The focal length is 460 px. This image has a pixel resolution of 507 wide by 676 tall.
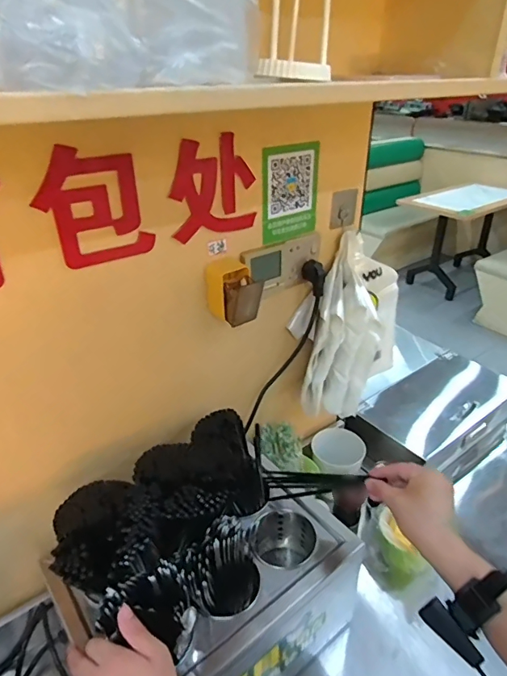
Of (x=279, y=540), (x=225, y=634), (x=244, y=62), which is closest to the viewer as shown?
(x=244, y=62)

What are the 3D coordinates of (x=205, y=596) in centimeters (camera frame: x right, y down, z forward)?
(-6.1, 32.8, 57.8)

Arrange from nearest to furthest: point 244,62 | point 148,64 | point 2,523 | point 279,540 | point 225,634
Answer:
point 148,64, point 244,62, point 225,634, point 2,523, point 279,540

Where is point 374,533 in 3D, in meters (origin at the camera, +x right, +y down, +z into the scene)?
(0.236, 0.383, 0.891)

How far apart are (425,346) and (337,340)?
687 millimetres

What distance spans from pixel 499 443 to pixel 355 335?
2.336 ft

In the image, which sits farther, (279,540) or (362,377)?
(362,377)

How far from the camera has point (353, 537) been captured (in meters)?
0.69

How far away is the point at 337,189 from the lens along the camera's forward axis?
2.638 ft

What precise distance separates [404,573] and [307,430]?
374mm

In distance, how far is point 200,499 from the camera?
0.62 meters

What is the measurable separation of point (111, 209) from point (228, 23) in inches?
10.48

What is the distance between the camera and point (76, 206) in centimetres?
54.1

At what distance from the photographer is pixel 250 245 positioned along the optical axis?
0.72 metres

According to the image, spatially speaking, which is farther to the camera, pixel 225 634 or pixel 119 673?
pixel 225 634

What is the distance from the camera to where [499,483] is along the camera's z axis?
106.4 centimetres

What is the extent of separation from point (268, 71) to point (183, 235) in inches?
9.46

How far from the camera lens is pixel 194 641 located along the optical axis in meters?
0.60

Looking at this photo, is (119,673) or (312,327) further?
(312,327)

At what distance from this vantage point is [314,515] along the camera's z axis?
0.74 metres

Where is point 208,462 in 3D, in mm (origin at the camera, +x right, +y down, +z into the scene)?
(-66, 184, 673)

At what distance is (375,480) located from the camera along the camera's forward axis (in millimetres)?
618

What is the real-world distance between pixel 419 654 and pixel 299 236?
0.74 meters
